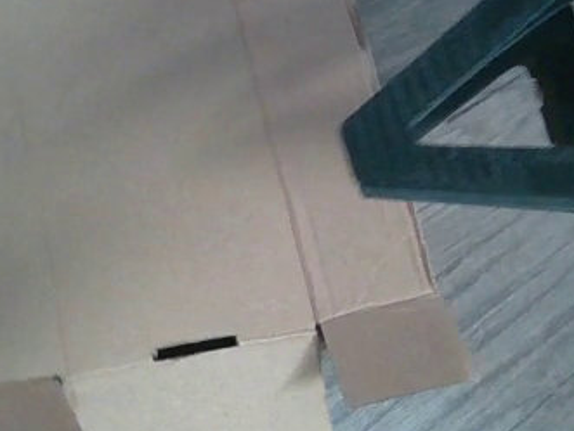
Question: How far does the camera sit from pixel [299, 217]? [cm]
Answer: Pixel [299, 217] appears at a camera distance of 27 centimeters.

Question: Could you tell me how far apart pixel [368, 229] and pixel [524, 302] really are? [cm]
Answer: Between pixel [368, 229] and pixel [524, 302], the distance is 8 centimeters.

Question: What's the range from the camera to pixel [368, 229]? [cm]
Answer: The camera sees pixel [368, 229] at a depth of 27 centimeters.

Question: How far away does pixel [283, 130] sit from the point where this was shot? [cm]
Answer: From the lens, pixel [283, 130] is about 28 centimeters away.

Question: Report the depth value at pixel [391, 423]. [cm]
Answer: Pixel [391, 423] sits 26 centimeters from the camera.

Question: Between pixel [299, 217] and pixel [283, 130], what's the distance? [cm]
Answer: The actual distance between pixel [299, 217] and pixel [283, 130] is close to 4 centimeters.

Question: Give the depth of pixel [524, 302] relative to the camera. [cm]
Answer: Along the camera's viewing axis, pixel [524, 302] is 29 centimeters out.

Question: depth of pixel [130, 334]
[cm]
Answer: The z-distance from the camera to pixel [130, 334] is 23 centimeters.

